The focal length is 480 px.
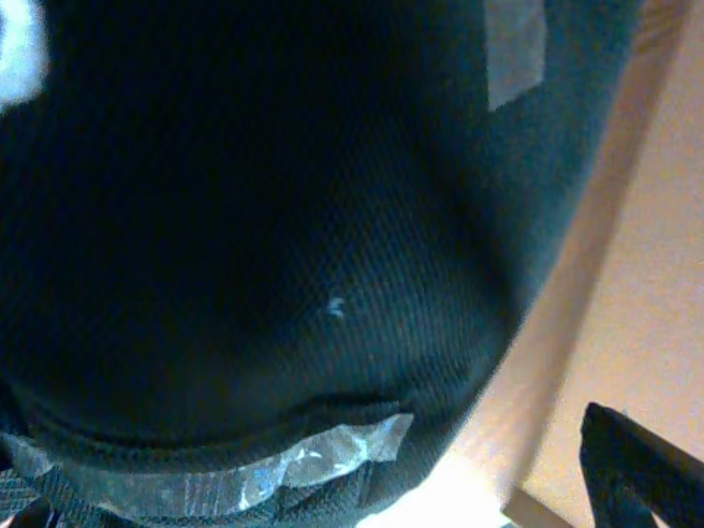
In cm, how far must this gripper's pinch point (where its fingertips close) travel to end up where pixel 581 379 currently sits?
34.0

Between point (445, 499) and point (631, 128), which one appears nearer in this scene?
point (631, 128)

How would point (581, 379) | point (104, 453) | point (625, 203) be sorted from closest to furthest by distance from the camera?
point (104, 453) < point (625, 203) < point (581, 379)

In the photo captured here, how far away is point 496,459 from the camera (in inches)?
13.68

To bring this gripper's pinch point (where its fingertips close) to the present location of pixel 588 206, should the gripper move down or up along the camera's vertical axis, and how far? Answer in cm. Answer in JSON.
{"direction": "up", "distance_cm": 6.5}

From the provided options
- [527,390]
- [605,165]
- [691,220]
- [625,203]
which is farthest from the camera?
[527,390]

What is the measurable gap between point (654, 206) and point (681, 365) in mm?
104

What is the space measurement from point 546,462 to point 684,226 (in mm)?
248

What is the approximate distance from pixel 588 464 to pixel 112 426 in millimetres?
76

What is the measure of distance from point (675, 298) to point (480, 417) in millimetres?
137

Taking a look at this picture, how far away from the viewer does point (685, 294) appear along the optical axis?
291 mm

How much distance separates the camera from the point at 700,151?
256 mm

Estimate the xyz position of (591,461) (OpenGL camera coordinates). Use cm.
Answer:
(4.0, -3.3, -8.2)

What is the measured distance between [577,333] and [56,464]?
1.176 ft

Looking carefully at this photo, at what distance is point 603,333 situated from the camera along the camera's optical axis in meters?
0.347

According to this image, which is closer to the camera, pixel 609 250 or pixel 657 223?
pixel 657 223

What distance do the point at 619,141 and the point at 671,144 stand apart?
1.51 inches

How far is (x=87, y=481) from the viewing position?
6.7 centimetres

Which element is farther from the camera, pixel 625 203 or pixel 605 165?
pixel 625 203

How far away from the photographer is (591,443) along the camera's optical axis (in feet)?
0.272

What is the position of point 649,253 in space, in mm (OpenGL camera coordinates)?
(177, 7, -298)

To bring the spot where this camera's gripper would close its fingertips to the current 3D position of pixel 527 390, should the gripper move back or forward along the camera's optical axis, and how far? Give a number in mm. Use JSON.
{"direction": "forward", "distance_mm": 233}

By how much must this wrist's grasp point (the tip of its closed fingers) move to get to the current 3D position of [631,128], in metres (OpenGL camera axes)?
(0.151, 0.104, -0.161)

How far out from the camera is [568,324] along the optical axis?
33.4 cm

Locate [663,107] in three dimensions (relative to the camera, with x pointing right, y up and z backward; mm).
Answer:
(164, 83, -263)

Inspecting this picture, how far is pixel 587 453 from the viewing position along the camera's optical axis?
0.084m

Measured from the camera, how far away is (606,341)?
0.347 meters
